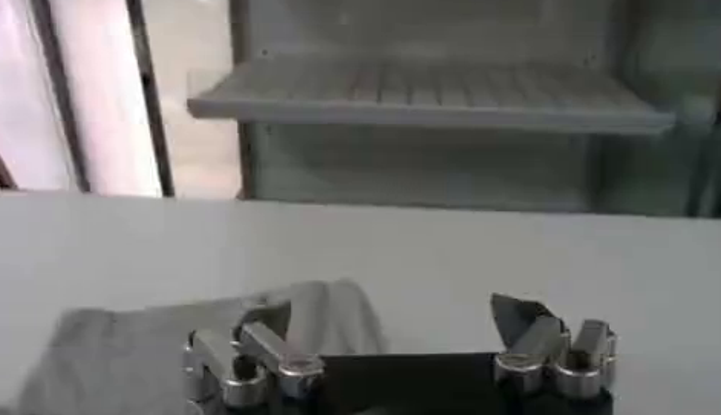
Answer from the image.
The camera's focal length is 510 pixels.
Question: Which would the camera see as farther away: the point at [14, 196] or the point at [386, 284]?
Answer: point at [14, 196]

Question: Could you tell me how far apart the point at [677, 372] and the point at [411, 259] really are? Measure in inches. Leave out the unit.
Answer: 6.8

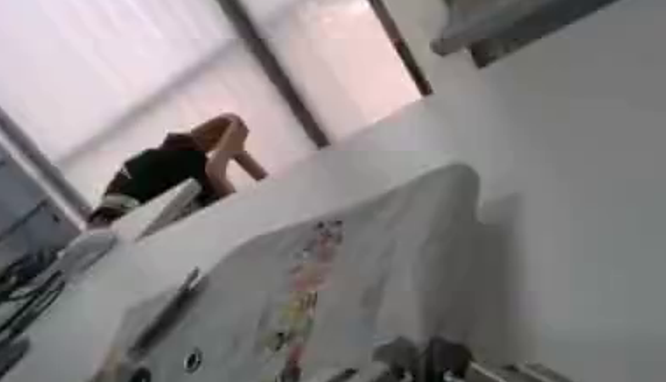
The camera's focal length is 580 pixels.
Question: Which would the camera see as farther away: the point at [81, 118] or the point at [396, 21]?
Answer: point at [81, 118]

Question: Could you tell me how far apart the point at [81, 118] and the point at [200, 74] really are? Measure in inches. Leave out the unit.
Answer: 24.2

